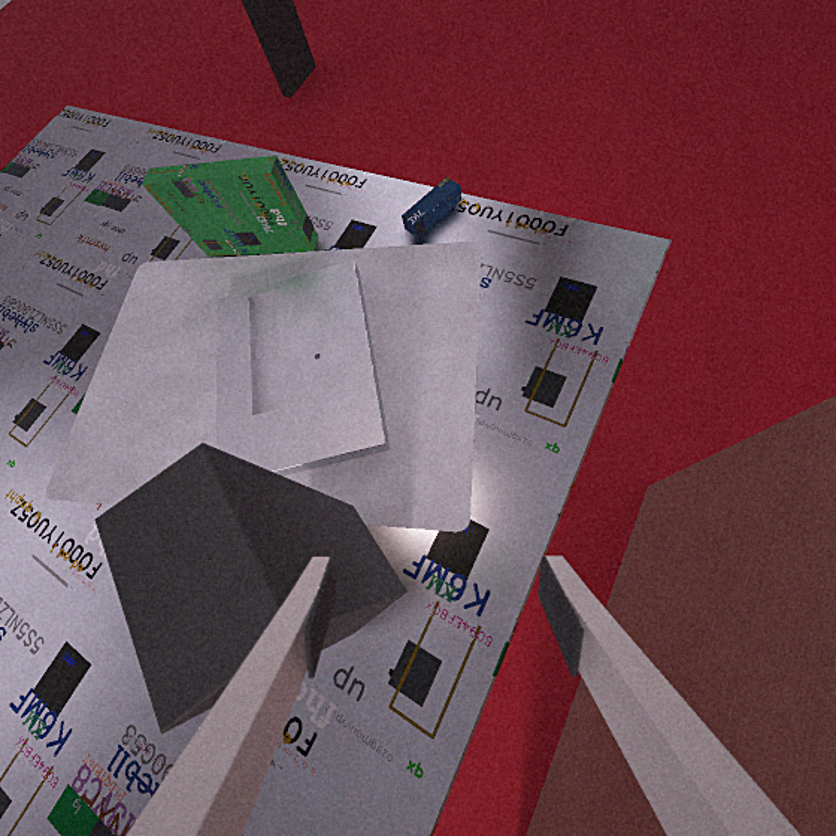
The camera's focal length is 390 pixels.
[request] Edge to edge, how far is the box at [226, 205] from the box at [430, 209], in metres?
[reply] ~0.10 m.
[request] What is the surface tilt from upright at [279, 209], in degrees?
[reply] ~0 deg.
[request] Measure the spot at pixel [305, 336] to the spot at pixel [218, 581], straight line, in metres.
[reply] ~0.28 m.
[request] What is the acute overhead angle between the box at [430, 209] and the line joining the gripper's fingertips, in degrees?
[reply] ~43 deg.
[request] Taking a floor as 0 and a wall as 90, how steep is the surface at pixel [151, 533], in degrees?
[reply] ~0 deg.
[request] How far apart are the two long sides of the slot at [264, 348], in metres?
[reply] ~0.03 m.
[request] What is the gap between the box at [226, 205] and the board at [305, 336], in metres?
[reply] ~0.04 m.
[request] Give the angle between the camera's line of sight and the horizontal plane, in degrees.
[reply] ~67 deg.
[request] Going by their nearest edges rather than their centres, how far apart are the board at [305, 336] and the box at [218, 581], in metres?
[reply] ~0.04 m.
